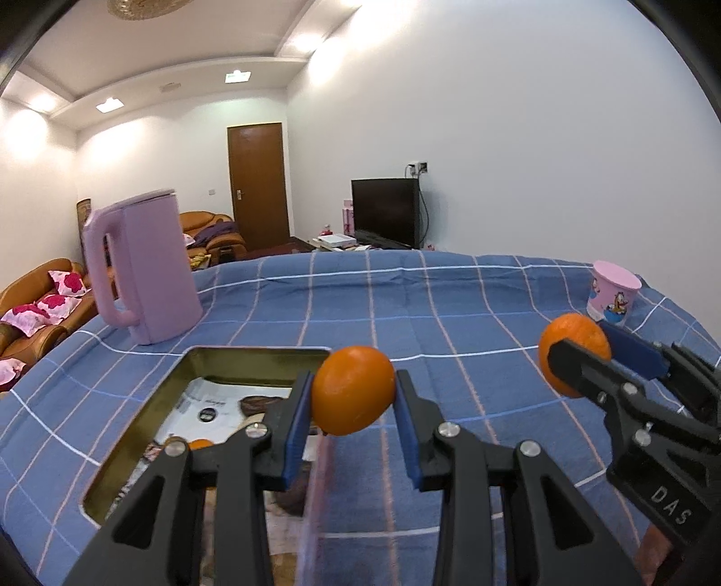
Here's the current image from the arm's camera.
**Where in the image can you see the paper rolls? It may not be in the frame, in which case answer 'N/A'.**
N/A

**For the log: distance between pixel (457,189) and pixel (187,255), in metres? Just the number.**
1.439

**How much more distant than pixel (491,449) is the open rectangular tin at (149,406), in metres? Just the number. It may not be in the frame, in which case answer 'N/A'.**
0.098

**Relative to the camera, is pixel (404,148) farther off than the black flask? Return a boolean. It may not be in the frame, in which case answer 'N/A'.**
N/A

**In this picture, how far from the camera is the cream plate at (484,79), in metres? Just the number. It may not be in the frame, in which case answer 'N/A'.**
N/A

**Who's closer to the camera, pixel (463,122) or the lilac kettle? It may not be in the frame, in which case answer 'N/A'.**
lilac kettle

